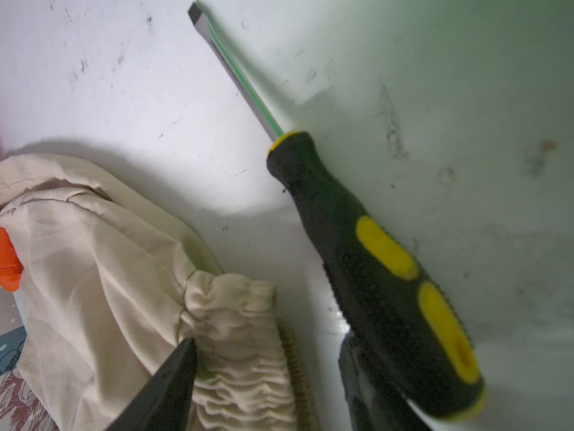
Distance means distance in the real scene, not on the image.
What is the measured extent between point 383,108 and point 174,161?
4.22 inches

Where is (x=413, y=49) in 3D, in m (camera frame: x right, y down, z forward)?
(0.034, -0.043, 0.068)

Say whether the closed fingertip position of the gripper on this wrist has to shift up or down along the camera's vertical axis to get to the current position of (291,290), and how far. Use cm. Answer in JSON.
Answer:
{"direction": "up", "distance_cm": 1.8}

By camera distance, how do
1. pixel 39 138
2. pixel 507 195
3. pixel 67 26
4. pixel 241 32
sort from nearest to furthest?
pixel 507 195 < pixel 241 32 < pixel 67 26 < pixel 39 138

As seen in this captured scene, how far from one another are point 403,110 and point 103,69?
181mm

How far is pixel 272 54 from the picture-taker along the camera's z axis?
0.088 metres

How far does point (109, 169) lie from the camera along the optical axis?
17.1cm

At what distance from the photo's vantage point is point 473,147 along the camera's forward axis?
0.218 feet

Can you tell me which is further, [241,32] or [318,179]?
[241,32]

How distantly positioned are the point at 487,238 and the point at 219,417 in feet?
0.382

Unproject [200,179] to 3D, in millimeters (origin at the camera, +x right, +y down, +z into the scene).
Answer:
(-45, -18, 122)

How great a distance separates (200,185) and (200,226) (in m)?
0.022

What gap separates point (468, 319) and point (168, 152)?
14.6 cm

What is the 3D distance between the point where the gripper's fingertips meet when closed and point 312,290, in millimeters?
28

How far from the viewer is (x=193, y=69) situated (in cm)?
10.9

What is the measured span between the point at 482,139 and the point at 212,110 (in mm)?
98

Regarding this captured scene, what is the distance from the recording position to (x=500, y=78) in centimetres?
6.2

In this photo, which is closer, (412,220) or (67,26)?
(412,220)

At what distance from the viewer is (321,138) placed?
0.086 metres

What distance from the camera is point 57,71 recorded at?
0.599 feet

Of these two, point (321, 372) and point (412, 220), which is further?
point (321, 372)

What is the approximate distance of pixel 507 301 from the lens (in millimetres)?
69

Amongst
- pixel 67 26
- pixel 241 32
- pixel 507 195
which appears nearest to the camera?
pixel 507 195

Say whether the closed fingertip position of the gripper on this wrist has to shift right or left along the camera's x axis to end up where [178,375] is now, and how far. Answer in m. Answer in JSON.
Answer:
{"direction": "left", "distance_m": 0.026}

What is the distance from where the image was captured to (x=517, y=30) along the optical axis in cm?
5.9

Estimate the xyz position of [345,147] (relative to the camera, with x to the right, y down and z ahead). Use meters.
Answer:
(0.019, -0.021, 0.082)

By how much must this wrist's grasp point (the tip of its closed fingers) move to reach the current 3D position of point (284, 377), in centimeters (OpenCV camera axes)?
(0.7, 1.3, 0.5)
